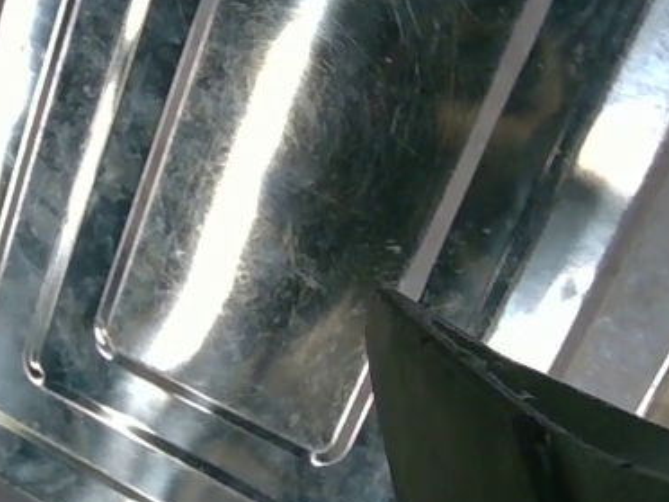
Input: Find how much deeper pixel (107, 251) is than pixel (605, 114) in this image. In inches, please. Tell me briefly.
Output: by 1.3 inches
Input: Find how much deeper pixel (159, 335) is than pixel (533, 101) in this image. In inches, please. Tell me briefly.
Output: by 1.3 inches
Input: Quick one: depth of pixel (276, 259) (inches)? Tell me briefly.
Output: Depth: 9.3 inches.
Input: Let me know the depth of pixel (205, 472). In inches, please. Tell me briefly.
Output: About 10.1 inches from the camera.
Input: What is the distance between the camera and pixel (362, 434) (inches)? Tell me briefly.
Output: Its depth is about 9.6 inches.
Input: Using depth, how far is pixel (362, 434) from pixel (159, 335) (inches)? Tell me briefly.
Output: About 2.8 inches, straight-line.
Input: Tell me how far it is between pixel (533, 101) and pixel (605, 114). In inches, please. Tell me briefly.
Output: Around 0.7 inches.
